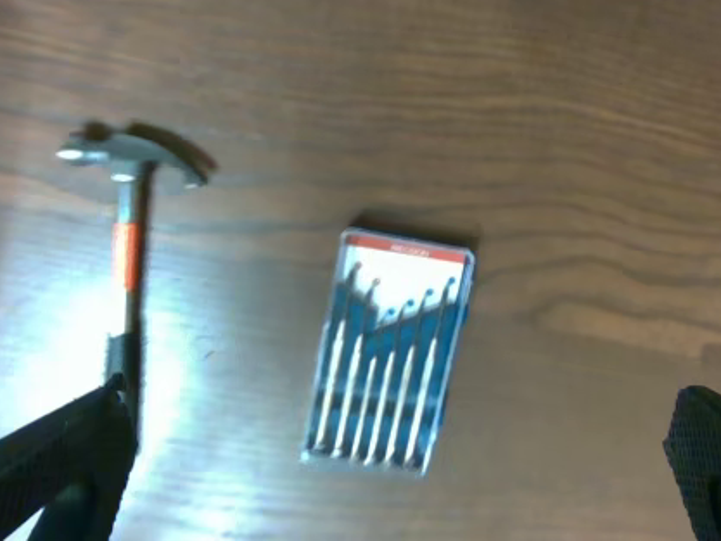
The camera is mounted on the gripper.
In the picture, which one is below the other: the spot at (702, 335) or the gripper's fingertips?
In the picture, the gripper's fingertips are below the spot at (702, 335).
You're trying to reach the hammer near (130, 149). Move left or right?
Compared with the jaws, the hammer near (130, 149) is off to the left.
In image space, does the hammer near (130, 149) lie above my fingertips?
Yes.
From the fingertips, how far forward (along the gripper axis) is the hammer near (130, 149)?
The forward distance from the fingertips along the approach axis to the hammer near (130, 149) is 0.191 m.
